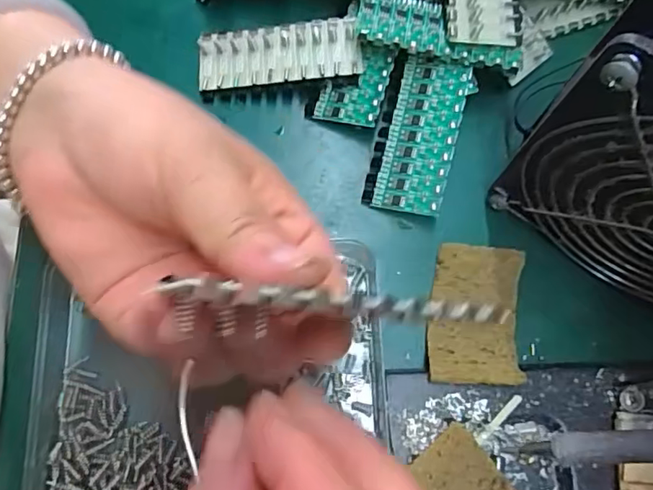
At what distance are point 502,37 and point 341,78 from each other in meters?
0.075

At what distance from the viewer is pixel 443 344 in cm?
23.5

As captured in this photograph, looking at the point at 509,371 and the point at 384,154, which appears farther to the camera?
the point at 384,154

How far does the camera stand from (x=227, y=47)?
272 millimetres

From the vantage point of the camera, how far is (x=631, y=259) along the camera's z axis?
0.222 m

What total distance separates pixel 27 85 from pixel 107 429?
134 millimetres

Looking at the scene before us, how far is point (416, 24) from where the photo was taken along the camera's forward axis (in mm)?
257

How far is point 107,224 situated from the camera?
16.7 cm

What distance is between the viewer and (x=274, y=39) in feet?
0.886

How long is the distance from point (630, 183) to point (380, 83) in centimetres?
12.0

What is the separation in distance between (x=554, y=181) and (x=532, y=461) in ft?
0.368

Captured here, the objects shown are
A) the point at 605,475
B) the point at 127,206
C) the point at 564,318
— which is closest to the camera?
the point at 127,206

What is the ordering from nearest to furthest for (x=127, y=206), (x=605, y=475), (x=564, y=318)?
(x=127, y=206)
(x=605, y=475)
(x=564, y=318)

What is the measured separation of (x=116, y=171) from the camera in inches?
6.18

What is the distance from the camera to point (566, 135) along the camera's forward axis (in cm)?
18.6

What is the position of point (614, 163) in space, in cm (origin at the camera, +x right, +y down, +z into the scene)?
(9.5, -2.7, 18.3)

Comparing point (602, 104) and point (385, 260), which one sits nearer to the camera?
point (602, 104)

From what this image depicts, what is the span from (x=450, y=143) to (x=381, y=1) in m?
0.076

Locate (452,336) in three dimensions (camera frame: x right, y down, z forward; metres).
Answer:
(0.054, 0.039, 0.237)

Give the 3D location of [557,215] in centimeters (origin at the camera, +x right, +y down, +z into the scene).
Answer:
(9.5, -1.2, 22.8)

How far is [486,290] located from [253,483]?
164 mm

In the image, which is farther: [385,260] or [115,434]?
[385,260]

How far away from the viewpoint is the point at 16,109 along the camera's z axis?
0.174 metres
